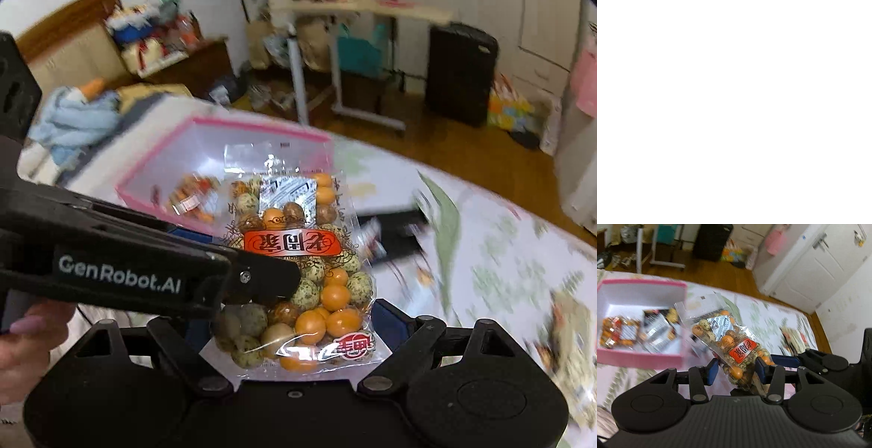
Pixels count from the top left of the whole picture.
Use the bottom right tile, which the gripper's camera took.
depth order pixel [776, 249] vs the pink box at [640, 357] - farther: pixel [776, 249]
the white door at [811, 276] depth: 1.21 m
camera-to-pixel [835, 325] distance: 1.37 m
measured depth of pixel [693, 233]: 1.17 m
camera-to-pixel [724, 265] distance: 1.49 m
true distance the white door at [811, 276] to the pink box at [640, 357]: 1.64 m
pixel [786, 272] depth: 1.22 m
